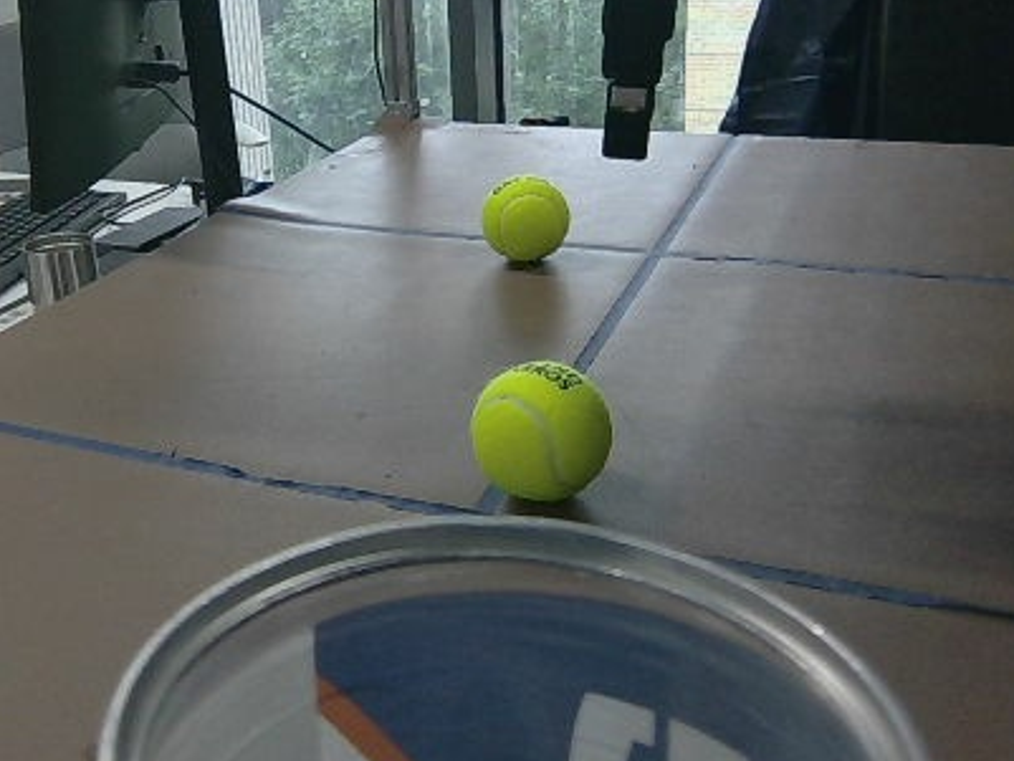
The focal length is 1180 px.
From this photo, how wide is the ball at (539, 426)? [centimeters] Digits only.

6.5

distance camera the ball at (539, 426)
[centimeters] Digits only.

54.4

